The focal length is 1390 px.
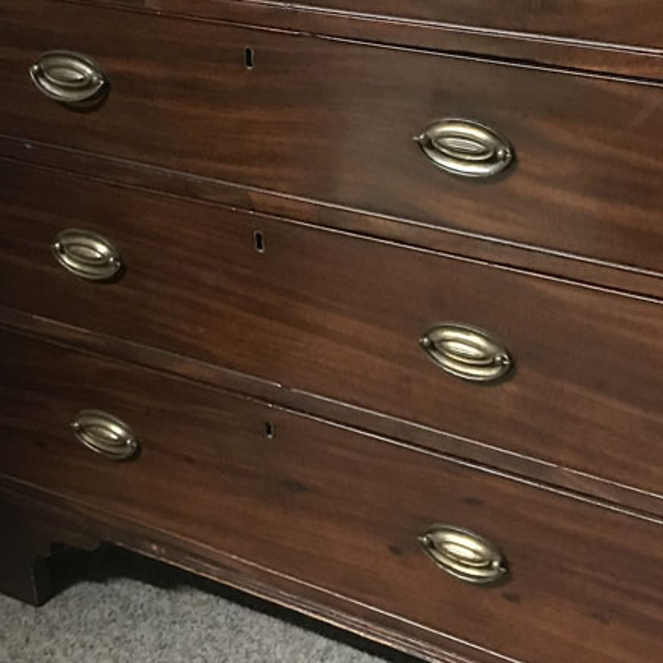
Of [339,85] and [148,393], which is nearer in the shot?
[339,85]

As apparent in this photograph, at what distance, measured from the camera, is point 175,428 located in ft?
4.53

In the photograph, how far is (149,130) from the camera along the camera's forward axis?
1243 millimetres

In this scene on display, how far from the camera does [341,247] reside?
118 centimetres

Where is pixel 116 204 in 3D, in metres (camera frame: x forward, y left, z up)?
(1.30, 0.20, 0.12)

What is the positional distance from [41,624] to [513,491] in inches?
25.4

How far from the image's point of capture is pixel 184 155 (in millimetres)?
1232

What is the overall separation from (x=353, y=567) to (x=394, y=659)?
22 cm

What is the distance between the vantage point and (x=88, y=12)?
123 centimetres

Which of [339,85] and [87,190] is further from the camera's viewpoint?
[87,190]

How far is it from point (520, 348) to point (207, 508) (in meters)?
0.43

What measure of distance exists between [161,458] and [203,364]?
140 millimetres

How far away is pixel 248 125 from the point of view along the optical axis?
1.18 meters

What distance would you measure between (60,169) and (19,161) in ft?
0.17

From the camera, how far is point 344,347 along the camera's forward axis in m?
1.22

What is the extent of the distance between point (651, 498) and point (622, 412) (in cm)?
7

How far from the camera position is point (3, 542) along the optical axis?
1585 mm

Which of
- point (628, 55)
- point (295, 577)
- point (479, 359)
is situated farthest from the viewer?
point (295, 577)

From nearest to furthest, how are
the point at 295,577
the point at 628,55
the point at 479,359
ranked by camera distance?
the point at 628,55 → the point at 479,359 → the point at 295,577

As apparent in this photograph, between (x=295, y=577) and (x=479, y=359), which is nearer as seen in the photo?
(x=479, y=359)

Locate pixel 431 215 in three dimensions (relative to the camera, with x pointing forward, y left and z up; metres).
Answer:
(1.11, -0.08, 0.09)

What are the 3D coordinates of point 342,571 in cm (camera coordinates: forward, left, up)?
(133, -1, -23)

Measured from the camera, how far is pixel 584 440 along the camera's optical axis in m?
1.11
